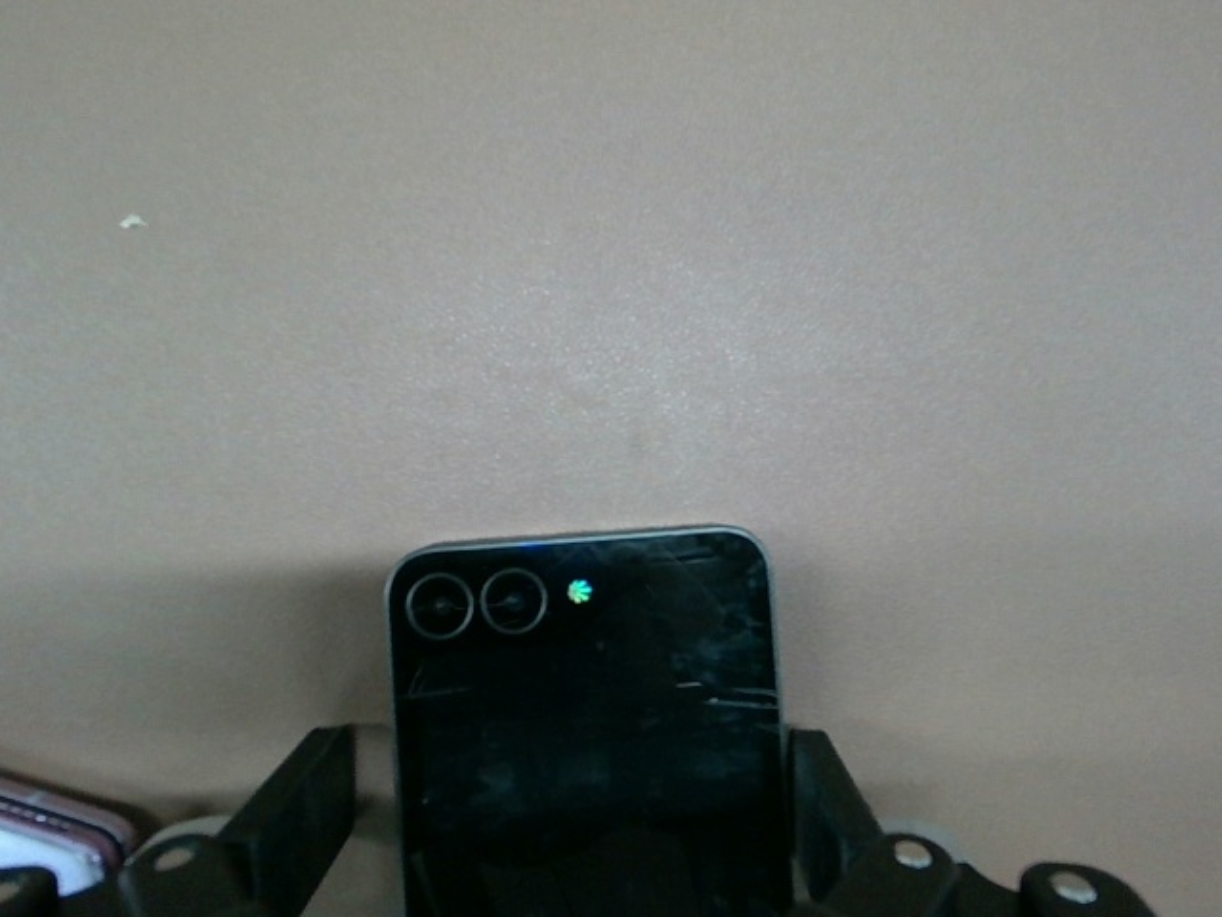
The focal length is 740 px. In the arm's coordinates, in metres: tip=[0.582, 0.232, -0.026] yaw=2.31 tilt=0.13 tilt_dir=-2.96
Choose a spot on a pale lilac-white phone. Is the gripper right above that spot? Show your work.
Pale lilac-white phone: at (50, 818)
Going straight down, the gripper lands at: (570, 746)
Gap right in the picture ≈ -0.094 m
Gap up in the picture ≈ -0.001 m
Picture right, in the arm's axes = (cos(yaw), sin(yaw)) = (cos(2.31), sin(2.31)) = (-0.674, 0.739)
Picture up, in the arm's axes = (-sin(yaw), cos(yaw)) = (-0.739, -0.674)
Move = gap right * picture right + gap up * picture up = -0.094 * (-0.674, 0.739) + (-0.001) * (-0.739, -0.674) = (0.064, -0.069) m
Target = tip + move = (0.582, 0.232) + (0.064, -0.069) = (0.646, 0.163) m
Distance to move = sqrt(0.064^2 + (-0.069)^2) = 0.094 m
Lined up (within 0.02 m)? 0.094 >= 0.02, so no
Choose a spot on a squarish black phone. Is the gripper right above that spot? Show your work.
Squarish black phone: at (590, 725)
Going straight down, the gripper lands at: (570, 746)
Gap right in the picture ≈ 0.004 m
Gap up in the picture ≈ 0.016 m
Picture right, in the arm's axes = (cos(yaw), sin(yaw)) = (cos(2.31), sin(2.31)) = (-0.674, 0.739)
Picture up, in the arm's axes = (-sin(yaw), cos(yaw)) = (-0.739, -0.674)
Move = gap right * picture right + gap up * picture up = 0.004 * (-0.674, 0.739) + 0.016 * (-0.739, -0.674) = (-0.015, -0.008) m
Target = tip + move = (0.582, 0.232) + (-0.015, -0.008) = (0.567, 0.224) m
Distance to move = sqrt((-0.015)^2 + (-0.008)^2) = 0.017 m
Lined up (within 0.02 m)? 0.017 < 0.02, so yes
